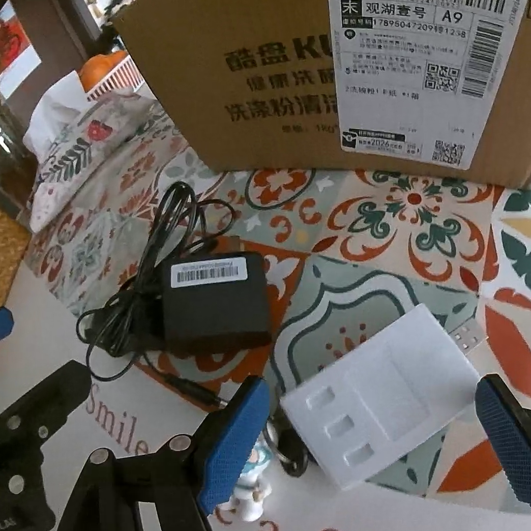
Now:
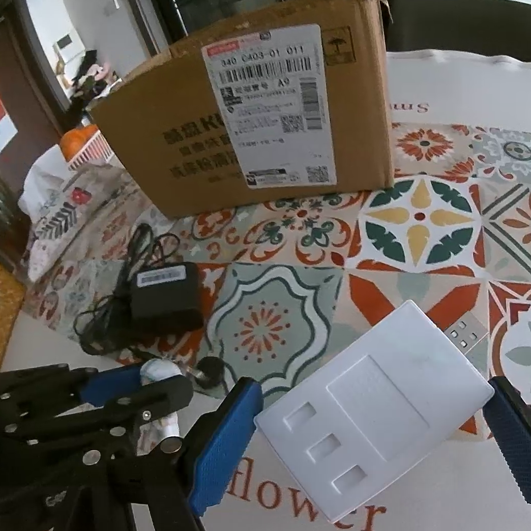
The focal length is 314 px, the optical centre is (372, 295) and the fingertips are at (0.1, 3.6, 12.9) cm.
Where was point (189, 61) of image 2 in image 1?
out of view
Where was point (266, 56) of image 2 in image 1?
out of view
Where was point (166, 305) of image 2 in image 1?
[218, 322]
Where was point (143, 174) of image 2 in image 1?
[183, 110]
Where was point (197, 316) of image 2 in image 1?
[265, 337]
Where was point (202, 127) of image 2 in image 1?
[292, 53]
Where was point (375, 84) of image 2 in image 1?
out of view
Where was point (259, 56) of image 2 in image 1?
out of view
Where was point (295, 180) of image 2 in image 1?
[414, 152]
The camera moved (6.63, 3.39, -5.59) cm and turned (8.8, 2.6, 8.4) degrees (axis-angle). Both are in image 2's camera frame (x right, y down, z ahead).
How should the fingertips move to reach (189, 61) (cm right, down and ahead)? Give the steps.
In image 1: out of view, so can't triangulate
Depth ≈ 12.9 cm
Right of the camera ≈ -11.4 cm
Down from the camera ≈ -14.6 cm
Offset = (right, down, depth) − fingertips = (-11.4, -14.6, 12.9) − (0.1, 3.6, 12.9) = (-11.5, -18.2, 0.0) cm
If I closed now, would that point be between the fingertips? no
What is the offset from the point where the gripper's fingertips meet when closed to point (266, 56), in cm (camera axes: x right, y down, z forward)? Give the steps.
In image 1: out of view, so can't triangulate
Depth ≈ 13.7 cm
Right of the camera ≈ -6.2 cm
Down from the camera ≈ -14.0 cm
Offset = (right, down, depth) − fingertips = (-6.2, -14.0, 13.7) − (0.1, 3.6, 12.9) = (-6.3, -17.6, 0.8) cm
If I closed now, would that point be between the fingertips? no
